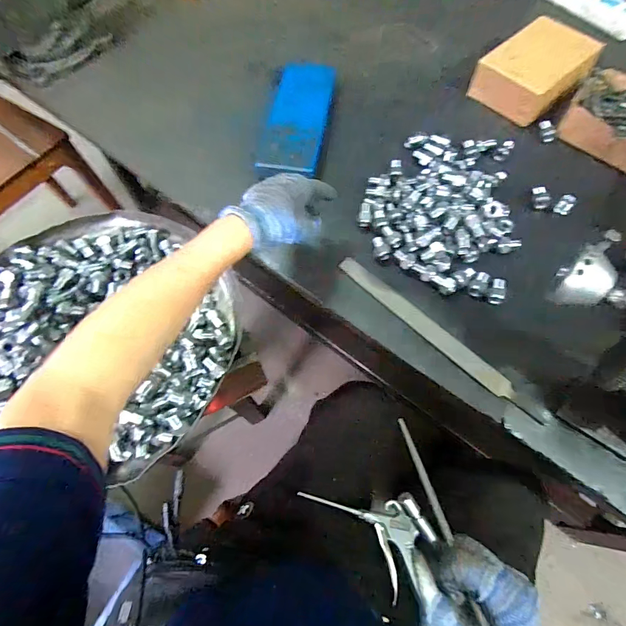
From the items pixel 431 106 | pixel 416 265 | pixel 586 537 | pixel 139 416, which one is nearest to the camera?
pixel 139 416

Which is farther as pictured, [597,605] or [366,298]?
[597,605]

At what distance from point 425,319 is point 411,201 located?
0.544 ft

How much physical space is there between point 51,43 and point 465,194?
748mm

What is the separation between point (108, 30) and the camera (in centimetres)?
71.4

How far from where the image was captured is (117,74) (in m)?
0.709

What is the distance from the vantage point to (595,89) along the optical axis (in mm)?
570

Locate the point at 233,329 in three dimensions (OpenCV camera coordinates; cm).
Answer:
(-11.2, 2.4, 52.1)

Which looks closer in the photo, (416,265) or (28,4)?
(416,265)

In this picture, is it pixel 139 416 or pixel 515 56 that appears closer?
pixel 139 416

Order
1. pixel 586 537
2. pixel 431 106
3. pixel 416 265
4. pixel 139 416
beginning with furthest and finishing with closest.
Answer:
pixel 586 537, pixel 431 106, pixel 416 265, pixel 139 416

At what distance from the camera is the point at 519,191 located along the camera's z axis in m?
0.587

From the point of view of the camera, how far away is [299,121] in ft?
1.897

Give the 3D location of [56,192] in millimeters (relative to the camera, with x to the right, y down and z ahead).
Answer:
(-847, -397, 1225)

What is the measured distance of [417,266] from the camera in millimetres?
481

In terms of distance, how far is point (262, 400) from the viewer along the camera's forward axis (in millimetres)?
1011

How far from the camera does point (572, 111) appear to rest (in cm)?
56.2

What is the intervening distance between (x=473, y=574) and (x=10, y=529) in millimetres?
269

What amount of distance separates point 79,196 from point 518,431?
145.5 centimetres

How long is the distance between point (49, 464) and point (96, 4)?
2.847 ft

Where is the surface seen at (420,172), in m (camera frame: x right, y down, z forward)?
(0.161, -0.212, 0.557)

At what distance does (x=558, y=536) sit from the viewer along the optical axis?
2.927ft

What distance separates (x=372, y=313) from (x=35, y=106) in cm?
77.9
